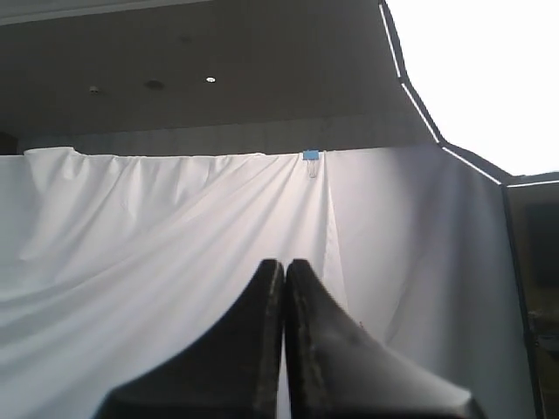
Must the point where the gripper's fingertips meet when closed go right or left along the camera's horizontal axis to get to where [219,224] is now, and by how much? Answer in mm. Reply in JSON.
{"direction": "left", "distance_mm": 171}

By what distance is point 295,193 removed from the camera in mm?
1257

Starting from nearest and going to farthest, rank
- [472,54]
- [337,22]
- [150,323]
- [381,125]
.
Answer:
[472,54] → [150,323] → [337,22] → [381,125]

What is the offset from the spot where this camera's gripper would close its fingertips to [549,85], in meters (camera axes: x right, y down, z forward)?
(0.447, -0.212, 0.599)

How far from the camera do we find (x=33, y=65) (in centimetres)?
322.5

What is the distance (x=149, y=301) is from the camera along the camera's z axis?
1211mm

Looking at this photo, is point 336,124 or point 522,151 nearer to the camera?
point 522,151

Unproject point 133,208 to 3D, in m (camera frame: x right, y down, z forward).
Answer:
(-0.435, 0.047, 1.293)

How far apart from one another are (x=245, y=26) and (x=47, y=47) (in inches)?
56.22

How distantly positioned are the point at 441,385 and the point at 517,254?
4.559 feet

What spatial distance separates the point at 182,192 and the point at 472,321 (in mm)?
926

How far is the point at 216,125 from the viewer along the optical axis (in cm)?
390.7

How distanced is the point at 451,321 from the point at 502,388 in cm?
21.5

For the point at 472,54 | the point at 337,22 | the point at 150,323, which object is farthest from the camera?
the point at 337,22

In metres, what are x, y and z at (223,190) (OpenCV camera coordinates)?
(-0.163, -0.005, 1.265)

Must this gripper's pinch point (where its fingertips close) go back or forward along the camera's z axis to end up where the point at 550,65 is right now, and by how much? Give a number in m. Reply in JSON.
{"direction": "forward", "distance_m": 0.560}

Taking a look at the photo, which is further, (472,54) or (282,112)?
(282,112)

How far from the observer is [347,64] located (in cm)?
295.7

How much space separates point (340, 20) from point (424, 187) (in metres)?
1.61

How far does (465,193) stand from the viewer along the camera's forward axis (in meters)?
1.34

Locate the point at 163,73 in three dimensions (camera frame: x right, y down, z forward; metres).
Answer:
(-0.858, -0.889, 3.234)

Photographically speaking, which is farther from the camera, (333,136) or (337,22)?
(333,136)

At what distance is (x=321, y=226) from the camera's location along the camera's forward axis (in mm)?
1253

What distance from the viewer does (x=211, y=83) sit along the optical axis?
10.840 feet

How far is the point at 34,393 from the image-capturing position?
116.4 cm

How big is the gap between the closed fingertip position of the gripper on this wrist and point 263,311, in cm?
3.5

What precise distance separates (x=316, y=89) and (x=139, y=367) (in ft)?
8.25
